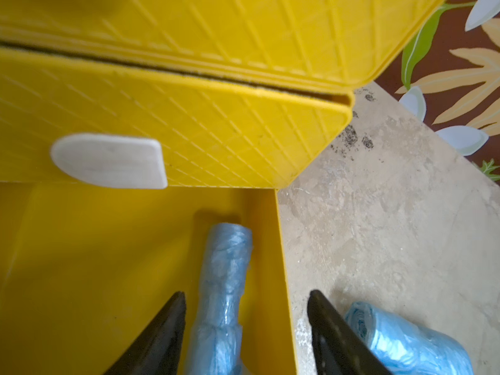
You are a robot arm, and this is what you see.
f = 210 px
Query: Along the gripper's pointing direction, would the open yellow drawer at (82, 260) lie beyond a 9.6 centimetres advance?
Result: no
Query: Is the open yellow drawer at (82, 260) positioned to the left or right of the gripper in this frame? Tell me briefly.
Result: Left, that's it.
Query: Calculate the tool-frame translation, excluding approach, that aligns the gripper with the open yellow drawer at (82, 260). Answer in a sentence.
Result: It's 12.5 centimetres left and 3.0 centimetres down in the gripper's frame.
